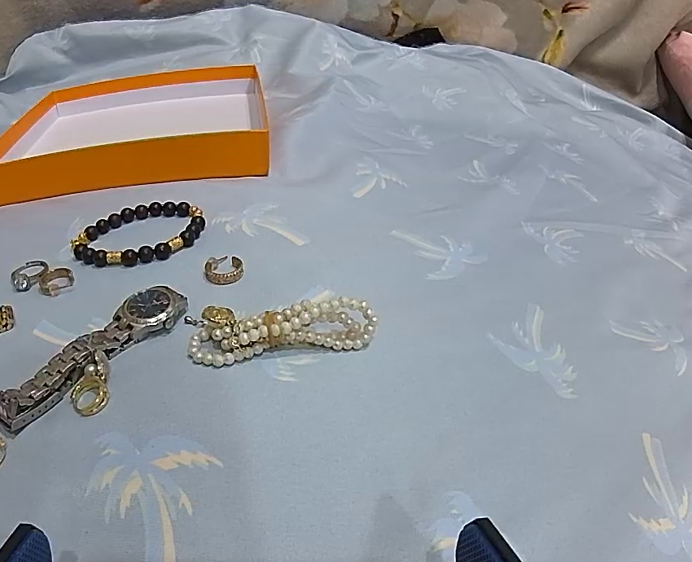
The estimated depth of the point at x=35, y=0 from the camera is 486 millimetres.
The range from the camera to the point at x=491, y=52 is 601 millimetres.
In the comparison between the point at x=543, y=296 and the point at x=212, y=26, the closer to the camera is the point at x=543, y=296.
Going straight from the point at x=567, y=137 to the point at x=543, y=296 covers 326 millimetres.
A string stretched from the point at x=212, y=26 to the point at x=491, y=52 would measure 345 millimetres.
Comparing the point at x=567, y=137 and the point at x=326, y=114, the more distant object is the point at x=567, y=137.
